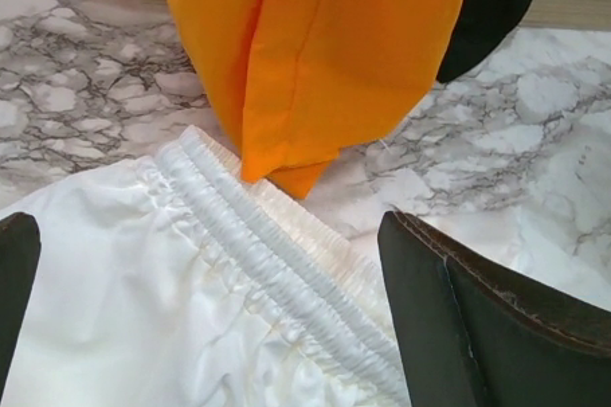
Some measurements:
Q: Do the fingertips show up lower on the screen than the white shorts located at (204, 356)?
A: no
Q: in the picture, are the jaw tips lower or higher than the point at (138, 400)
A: higher
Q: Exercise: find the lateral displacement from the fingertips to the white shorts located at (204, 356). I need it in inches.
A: left: 0.4 inches
